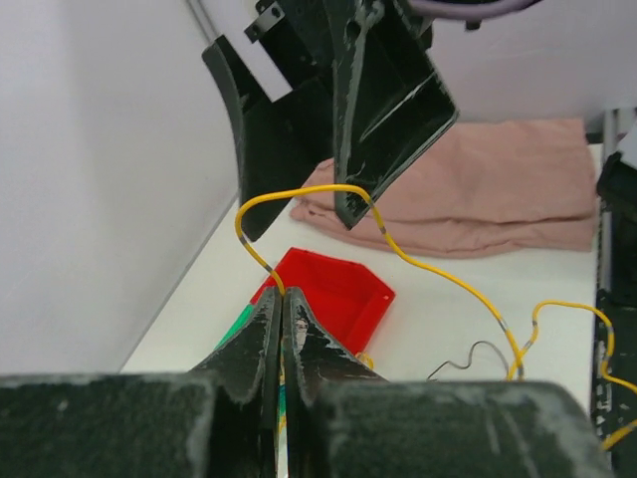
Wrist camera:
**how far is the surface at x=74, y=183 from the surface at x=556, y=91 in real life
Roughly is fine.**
about 0.85 meters

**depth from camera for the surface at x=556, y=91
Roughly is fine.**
about 0.78 meters

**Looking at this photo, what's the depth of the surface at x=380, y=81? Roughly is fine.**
about 0.20 meters

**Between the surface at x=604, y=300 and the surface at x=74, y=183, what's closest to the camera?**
the surface at x=604, y=300

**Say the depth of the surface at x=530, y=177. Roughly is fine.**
about 0.72 meters

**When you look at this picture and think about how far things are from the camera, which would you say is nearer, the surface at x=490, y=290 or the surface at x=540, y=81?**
the surface at x=490, y=290

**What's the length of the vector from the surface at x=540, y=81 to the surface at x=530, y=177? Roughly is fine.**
about 0.19 meters

